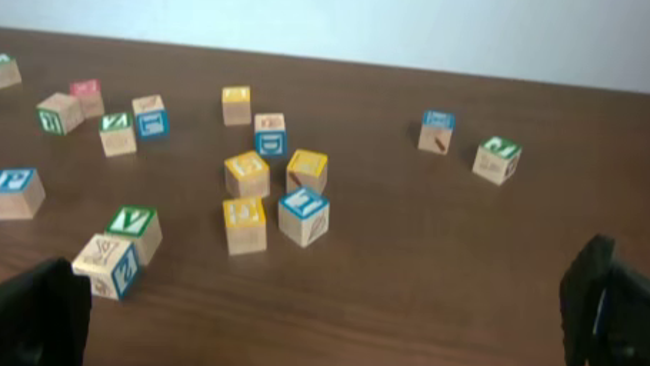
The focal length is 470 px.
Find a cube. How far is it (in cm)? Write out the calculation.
Position in the image: (302, 205)
Endpoints: (304, 188), (304, 246)
Span in the image = 246 - 188 = 58 px
True span ≈ 4.7 cm
Depth = focal length · true span / span in the image = 470 · 4.7 / 58 = 38.1 cm
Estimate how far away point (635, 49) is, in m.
0.580
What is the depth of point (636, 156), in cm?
48.8
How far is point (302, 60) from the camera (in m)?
0.665
